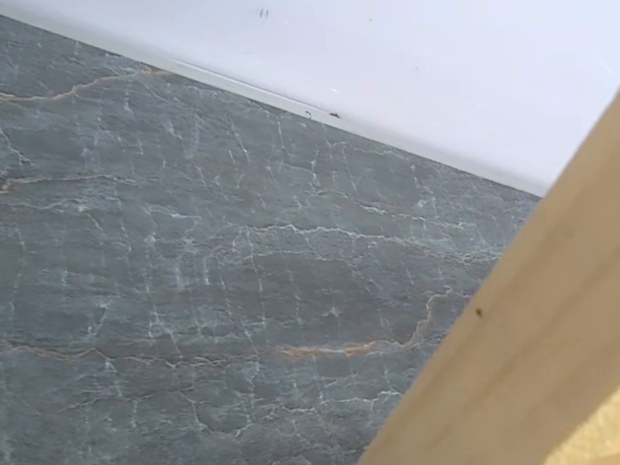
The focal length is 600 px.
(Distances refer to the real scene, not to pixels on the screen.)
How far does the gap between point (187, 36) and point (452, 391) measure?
1.380ft

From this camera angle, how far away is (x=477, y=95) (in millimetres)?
481

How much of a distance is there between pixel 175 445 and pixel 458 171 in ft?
0.943

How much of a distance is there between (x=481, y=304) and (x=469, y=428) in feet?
0.069

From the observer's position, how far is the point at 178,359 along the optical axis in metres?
0.319

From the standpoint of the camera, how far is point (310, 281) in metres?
0.368

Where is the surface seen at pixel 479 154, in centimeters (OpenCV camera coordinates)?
(14.7, -6.4, 50.8)

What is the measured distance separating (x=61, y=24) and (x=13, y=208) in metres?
0.152

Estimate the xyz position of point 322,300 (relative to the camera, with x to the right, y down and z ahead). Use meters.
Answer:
(0.010, 0.038, 0.361)

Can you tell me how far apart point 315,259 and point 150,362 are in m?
0.109

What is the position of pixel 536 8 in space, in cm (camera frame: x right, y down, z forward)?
(16.7, -15.6, 43.1)

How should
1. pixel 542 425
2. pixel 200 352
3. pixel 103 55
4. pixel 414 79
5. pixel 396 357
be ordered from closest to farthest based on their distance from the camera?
pixel 542 425, pixel 200 352, pixel 396 357, pixel 103 55, pixel 414 79

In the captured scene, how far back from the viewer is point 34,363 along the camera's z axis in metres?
0.305

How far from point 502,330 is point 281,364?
0.806ft

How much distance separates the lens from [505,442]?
0.090 metres

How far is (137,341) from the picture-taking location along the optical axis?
0.321m

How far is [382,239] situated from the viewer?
0.405m

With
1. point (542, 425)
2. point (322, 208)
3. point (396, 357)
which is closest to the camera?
point (542, 425)

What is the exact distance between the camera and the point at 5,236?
0.345 m

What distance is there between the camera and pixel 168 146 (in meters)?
0.412

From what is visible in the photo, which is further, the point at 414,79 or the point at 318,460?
the point at 414,79

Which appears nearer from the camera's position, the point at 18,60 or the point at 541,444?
the point at 541,444

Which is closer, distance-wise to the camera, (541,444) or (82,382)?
(541,444)
